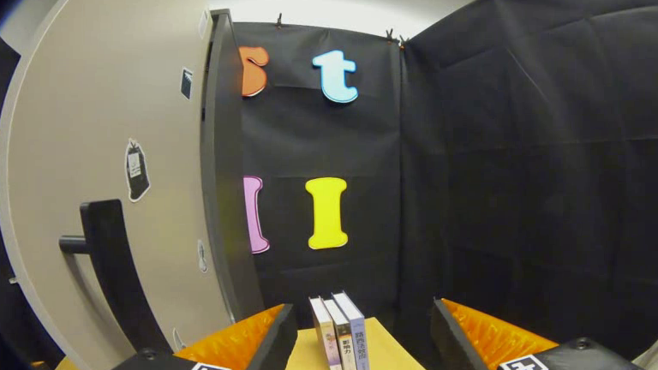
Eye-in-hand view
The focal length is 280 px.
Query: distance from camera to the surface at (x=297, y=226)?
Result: 84 cm
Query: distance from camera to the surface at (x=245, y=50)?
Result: 79 cm
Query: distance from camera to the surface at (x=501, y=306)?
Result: 50 cm
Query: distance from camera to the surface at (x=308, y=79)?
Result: 87 cm
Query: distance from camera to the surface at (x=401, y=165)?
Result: 98 cm
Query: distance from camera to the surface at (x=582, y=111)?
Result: 33 cm
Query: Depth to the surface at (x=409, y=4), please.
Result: 109 cm
